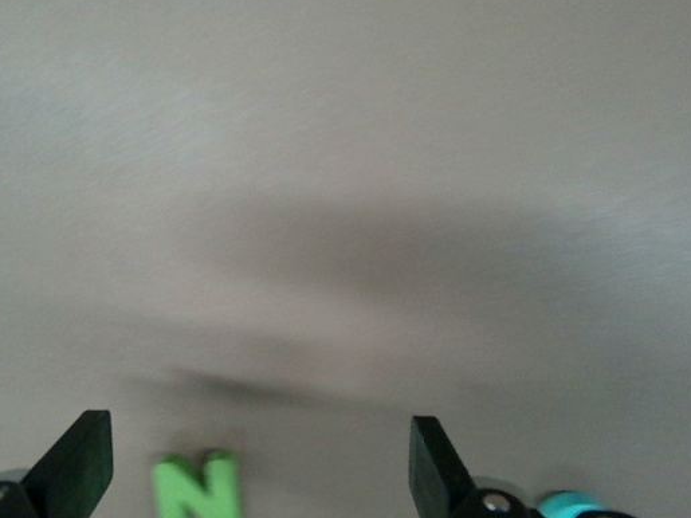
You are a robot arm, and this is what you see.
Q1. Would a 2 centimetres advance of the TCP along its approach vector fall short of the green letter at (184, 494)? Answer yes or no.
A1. yes

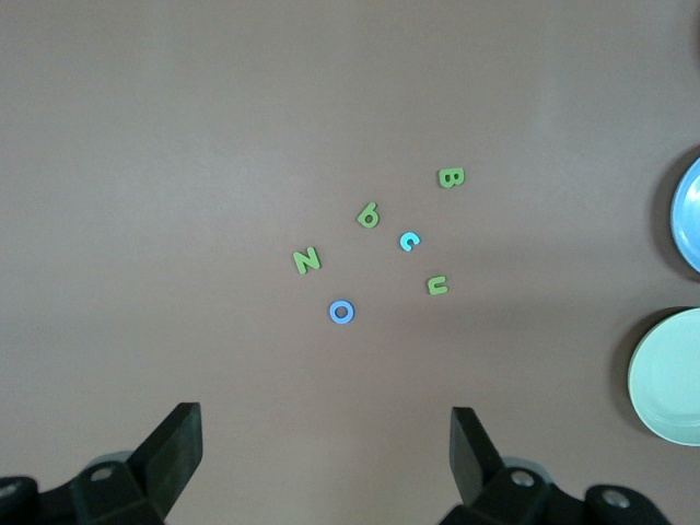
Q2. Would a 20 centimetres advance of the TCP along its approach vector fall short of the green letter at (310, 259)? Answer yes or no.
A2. yes

